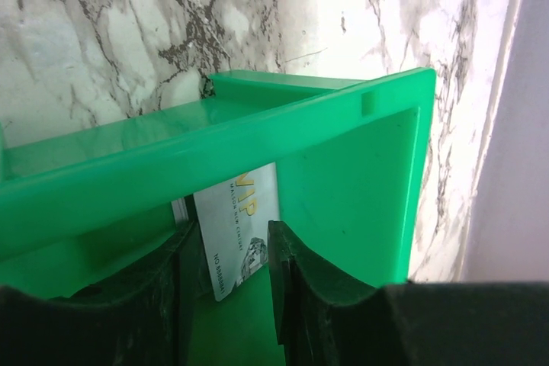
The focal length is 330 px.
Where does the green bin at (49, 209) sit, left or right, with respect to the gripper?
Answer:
left
